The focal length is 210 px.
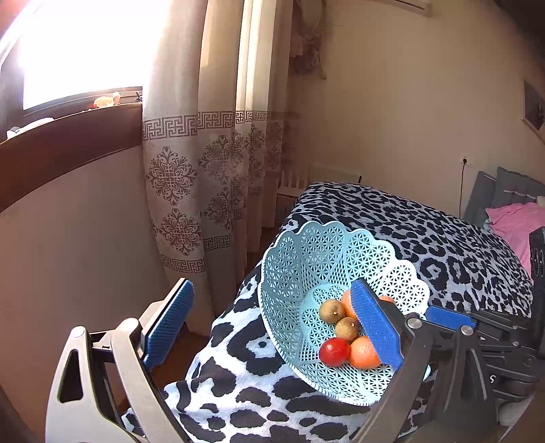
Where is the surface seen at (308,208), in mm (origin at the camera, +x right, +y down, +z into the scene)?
(73, -30, 407)

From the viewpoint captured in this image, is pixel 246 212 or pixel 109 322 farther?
pixel 246 212

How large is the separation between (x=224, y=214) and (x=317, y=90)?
4.397 ft

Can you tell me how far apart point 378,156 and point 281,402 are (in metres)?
1.73

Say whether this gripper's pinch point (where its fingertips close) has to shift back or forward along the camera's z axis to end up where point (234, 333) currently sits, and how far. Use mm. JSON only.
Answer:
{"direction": "forward", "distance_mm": 58}

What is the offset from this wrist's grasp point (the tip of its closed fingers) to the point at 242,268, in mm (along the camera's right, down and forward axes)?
(-134, 179, 842)

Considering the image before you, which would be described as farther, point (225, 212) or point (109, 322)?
point (225, 212)

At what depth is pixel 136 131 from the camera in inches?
15.85

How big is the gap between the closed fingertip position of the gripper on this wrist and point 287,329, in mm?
86

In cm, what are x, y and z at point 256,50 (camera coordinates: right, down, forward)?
(-6.1, -72.4, 66.0)

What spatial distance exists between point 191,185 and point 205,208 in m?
0.14

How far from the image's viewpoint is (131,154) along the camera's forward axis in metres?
0.41

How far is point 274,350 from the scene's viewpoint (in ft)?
0.57

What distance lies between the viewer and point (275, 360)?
0.539 ft

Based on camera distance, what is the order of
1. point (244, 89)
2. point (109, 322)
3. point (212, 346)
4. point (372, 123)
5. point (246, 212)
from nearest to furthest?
point (212, 346)
point (109, 322)
point (244, 89)
point (246, 212)
point (372, 123)

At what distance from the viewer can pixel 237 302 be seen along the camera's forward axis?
231mm

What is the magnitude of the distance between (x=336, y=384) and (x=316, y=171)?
1708 millimetres

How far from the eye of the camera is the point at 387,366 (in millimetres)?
153

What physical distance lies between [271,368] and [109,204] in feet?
1.58

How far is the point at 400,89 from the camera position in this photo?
1.15 m

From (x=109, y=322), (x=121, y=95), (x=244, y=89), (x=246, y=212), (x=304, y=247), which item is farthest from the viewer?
(x=246, y=212)

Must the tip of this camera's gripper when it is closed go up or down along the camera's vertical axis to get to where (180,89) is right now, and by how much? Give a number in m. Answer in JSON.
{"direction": "up", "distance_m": 0.331}

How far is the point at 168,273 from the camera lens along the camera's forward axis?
62.6cm

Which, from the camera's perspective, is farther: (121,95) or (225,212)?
(225,212)

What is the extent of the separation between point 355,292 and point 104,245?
534 millimetres

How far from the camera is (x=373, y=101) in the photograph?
127.7 centimetres

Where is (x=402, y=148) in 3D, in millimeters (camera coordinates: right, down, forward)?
(1046, -599, 1352)
